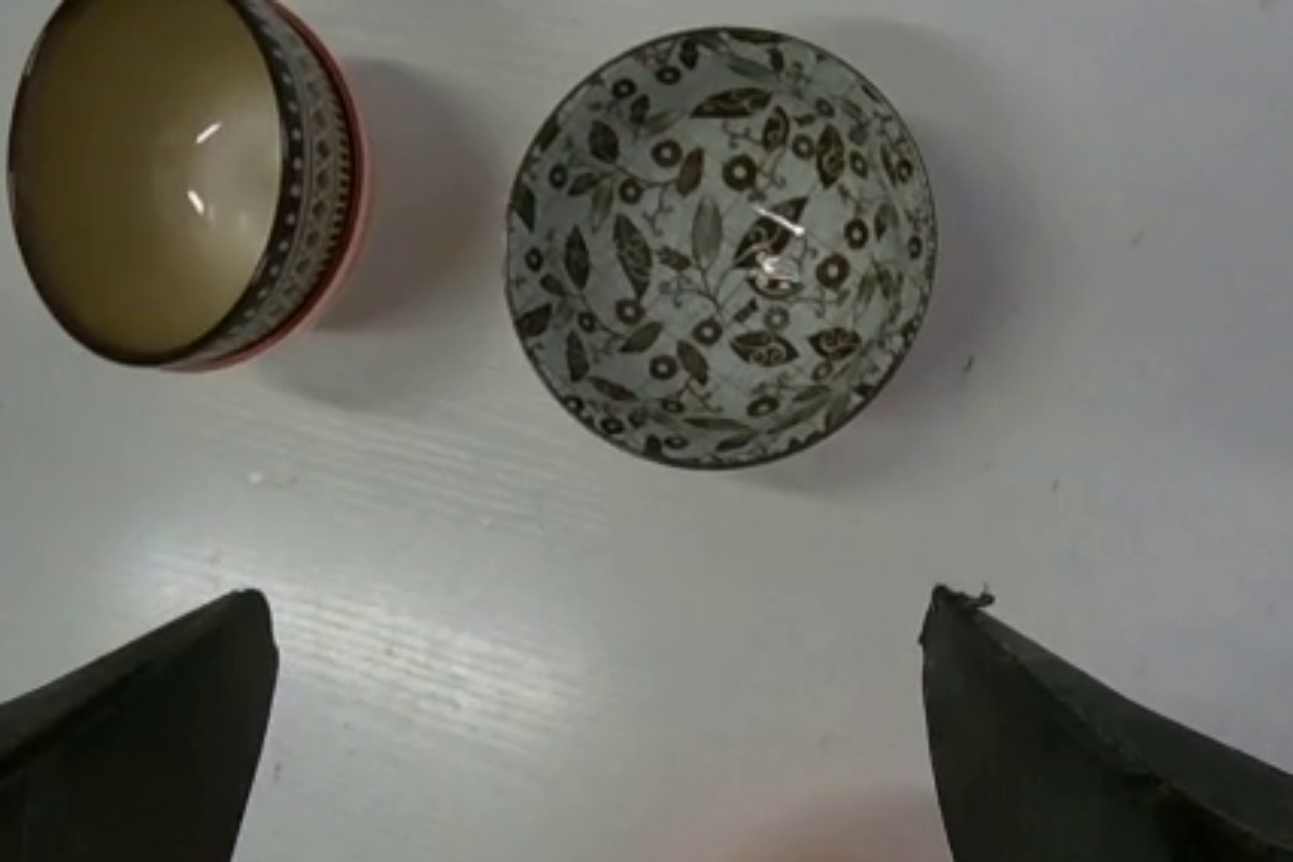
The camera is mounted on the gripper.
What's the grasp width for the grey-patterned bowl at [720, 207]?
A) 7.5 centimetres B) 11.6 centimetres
B
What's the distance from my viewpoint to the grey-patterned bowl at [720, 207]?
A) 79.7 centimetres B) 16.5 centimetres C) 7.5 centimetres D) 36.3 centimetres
D
